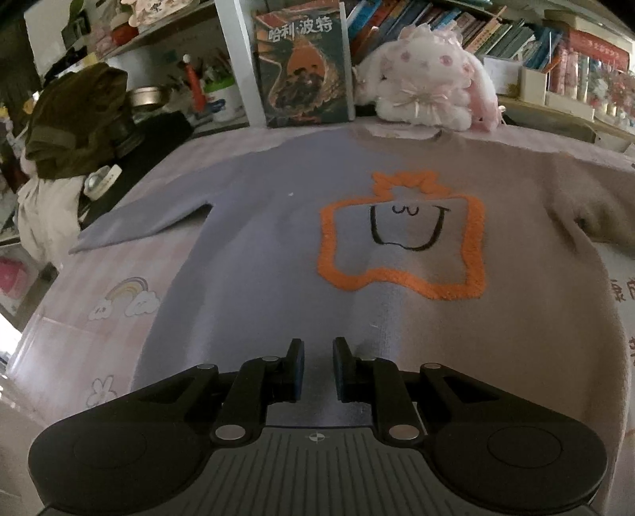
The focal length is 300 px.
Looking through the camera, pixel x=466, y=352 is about 15.8 centimetres away.
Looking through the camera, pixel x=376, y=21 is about 39.7 centimetres away.
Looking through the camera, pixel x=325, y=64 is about 38.8 centimetres away.
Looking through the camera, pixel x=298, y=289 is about 20.9 centimetres away.
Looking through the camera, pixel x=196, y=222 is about 31.3 centimetres away.
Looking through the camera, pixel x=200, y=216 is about 32.0 centimetres away.
